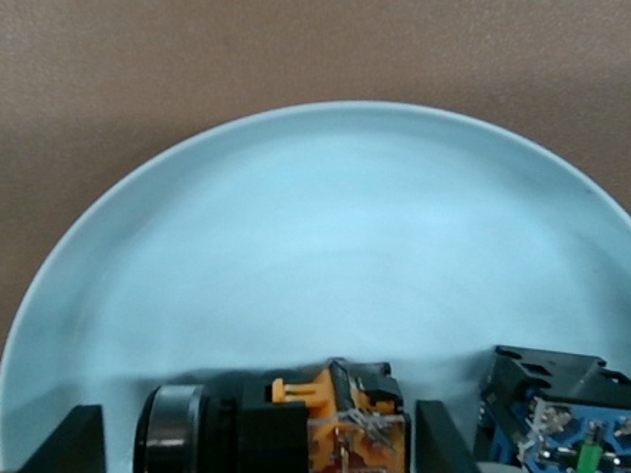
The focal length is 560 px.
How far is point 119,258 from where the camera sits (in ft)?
0.480

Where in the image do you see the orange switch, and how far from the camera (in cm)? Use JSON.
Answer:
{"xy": [300, 459], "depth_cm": 13.4}

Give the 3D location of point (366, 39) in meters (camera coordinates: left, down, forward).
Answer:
(-0.013, -0.050, 0.138)

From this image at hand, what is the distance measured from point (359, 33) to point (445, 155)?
3.7 cm

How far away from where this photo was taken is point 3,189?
0.144m

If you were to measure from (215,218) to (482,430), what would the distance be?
0.095 metres

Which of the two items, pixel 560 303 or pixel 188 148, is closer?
pixel 188 148

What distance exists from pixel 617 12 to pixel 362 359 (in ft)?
0.369

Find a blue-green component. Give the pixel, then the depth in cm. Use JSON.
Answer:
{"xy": [580, 437], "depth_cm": 13.9}

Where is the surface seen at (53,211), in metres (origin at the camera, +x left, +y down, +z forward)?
(0.070, -0.007, 0.146)

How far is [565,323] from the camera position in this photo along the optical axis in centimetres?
15.7

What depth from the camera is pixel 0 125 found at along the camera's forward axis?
0.140 meters

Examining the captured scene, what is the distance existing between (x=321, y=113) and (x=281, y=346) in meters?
0.066

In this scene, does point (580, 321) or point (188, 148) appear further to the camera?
point (580, 321)

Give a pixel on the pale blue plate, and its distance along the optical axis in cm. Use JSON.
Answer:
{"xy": [321, 230], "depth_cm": 14.8}

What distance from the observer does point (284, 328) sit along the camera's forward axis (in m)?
0.156

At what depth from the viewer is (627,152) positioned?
5.85 inches

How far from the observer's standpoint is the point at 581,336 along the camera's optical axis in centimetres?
15.8

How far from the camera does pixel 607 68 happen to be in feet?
0.466
